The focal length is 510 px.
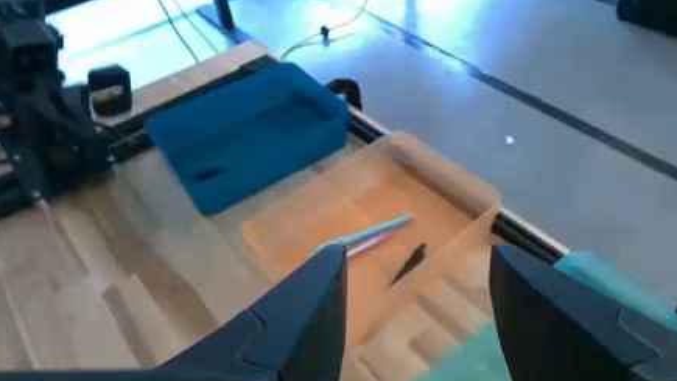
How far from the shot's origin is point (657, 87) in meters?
2.22

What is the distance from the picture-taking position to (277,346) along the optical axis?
0.07m

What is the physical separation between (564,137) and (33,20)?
195.6cm

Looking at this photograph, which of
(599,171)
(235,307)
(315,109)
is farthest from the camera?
(599,171)

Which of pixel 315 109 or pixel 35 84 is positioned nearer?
pixel 35 84

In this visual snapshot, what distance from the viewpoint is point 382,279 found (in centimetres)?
59.7

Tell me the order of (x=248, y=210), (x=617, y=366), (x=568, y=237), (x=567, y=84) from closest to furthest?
1. (x=617, y=366)
2. (x=248, y=210)
3. (x=568, y=237)
4. (x=567, y=84)

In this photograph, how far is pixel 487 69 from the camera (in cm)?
246.2

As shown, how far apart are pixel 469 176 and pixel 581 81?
2.04 m

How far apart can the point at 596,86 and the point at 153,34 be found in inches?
95.76

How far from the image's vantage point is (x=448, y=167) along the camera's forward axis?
64.3cm

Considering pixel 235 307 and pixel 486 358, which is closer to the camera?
pixel 486 358

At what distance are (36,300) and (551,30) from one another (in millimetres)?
2755

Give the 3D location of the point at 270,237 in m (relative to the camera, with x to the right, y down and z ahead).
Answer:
(-0.082, 0.057, 0.632)

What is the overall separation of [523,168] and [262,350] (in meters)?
2.02

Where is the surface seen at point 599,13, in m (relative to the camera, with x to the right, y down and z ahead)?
(1.513, -1.026, 2.769)

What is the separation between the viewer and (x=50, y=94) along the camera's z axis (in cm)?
54.9

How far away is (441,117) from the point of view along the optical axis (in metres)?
2.23

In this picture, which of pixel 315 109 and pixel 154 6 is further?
pixel 154 6

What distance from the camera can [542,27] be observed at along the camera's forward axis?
2.71m

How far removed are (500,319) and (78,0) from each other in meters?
1.12

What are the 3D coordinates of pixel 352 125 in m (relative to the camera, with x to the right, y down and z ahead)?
(0.024, -0.103, 0.795)

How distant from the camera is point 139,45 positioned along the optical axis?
2.91 metres
